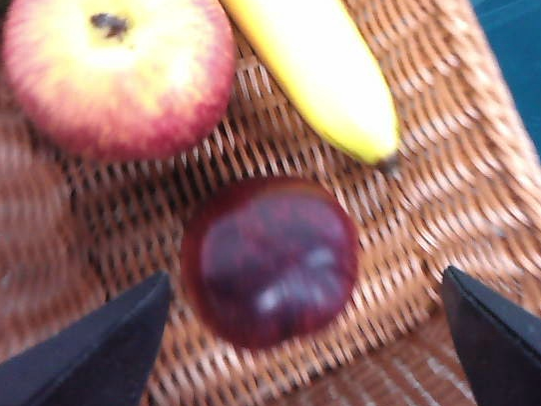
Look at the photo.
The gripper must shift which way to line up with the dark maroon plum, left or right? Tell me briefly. Left, no doubt.
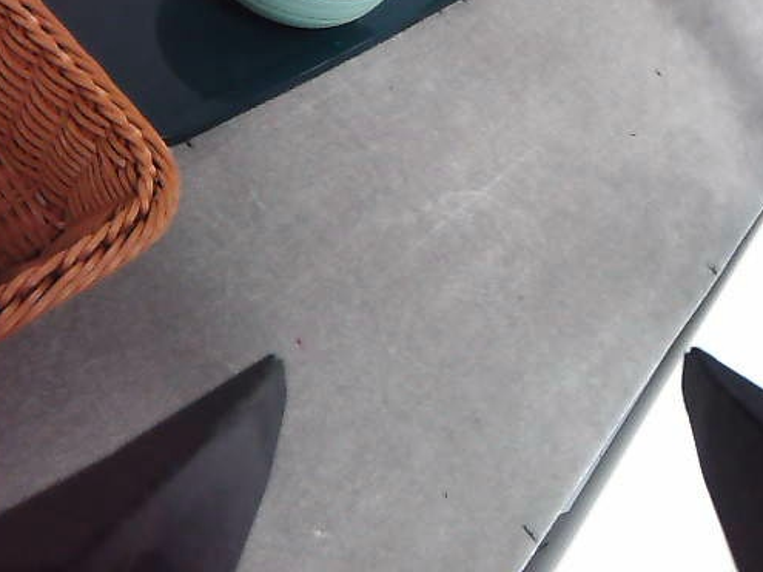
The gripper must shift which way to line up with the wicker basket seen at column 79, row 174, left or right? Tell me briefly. Left, no doubt.
